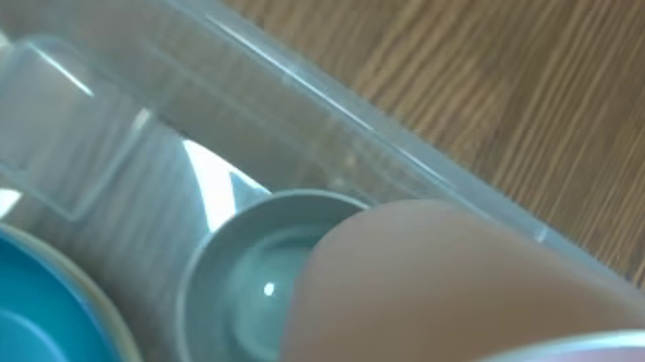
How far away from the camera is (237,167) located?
294 millimetres

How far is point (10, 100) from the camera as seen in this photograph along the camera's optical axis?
11.33 inches

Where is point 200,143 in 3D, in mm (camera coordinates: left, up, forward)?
(61, 18, 294)

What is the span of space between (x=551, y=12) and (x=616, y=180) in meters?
0.090

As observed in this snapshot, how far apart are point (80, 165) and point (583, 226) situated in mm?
249

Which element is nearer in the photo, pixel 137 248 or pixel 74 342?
pixel 74 342

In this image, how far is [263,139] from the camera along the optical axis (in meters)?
0.297

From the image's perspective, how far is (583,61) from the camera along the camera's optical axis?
0.319 m

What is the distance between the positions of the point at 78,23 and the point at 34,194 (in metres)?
0.089

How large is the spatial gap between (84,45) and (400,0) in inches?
6.30

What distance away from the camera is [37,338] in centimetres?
24.4

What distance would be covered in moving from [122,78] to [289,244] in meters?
0.118

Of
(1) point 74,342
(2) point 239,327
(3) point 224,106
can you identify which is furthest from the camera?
(3) point 224,106

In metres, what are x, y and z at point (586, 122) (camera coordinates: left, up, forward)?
(-0.130, 0.028, 0.315)

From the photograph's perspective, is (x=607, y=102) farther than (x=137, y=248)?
Yes

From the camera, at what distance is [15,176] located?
0.927ft

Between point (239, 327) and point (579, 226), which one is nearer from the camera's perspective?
point (239, 327)

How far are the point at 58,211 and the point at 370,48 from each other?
6.86 inches

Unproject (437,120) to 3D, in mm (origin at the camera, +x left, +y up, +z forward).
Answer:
(-56, 29, 308)

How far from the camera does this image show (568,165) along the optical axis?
31.1 centimetres

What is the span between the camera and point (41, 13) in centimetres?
29.6

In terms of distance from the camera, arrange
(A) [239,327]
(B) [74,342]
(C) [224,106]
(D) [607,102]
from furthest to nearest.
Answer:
1. (D) [607,102]
2. (C) [224,106]
3. (A) [239,327]
4. (B) [74,342]

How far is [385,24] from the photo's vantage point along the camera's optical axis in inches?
12.29
